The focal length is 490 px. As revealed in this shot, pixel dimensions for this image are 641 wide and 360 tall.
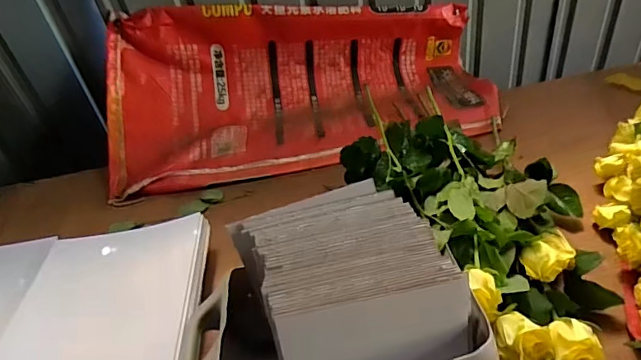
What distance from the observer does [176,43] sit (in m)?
0.926

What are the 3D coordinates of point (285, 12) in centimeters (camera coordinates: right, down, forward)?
(-6.5, -31.4, 93.0)

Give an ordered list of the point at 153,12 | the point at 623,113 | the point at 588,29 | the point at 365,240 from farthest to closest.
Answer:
the point at 588,29, the point at 153,12, the point at 623,113, the point at 365,240

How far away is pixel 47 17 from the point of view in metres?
0.894

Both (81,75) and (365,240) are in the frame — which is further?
(81,75)

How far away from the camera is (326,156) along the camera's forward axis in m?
0.833

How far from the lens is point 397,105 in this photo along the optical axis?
0.895 m

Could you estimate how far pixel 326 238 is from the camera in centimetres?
46.7

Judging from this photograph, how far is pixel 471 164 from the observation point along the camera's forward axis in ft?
2.064

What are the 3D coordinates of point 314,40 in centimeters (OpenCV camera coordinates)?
(-1.0, -27.8, 98.1)

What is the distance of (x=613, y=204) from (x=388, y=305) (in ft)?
1.344

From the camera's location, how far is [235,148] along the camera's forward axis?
0.869m

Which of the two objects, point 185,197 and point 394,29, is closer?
point 185,197

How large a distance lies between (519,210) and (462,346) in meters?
0.213

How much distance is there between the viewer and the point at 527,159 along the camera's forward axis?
754mm

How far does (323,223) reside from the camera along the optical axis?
0.486m

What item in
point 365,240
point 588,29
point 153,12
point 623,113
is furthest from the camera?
point 588,29

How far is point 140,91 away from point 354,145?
0.448 metres

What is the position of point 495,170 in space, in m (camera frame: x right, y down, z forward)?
(0.258, -0.014, 0.698)

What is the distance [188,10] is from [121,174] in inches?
12.31

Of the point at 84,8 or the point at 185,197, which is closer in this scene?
the point at 185,197

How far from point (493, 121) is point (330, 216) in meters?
0.467

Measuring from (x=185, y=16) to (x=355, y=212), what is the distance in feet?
1.929
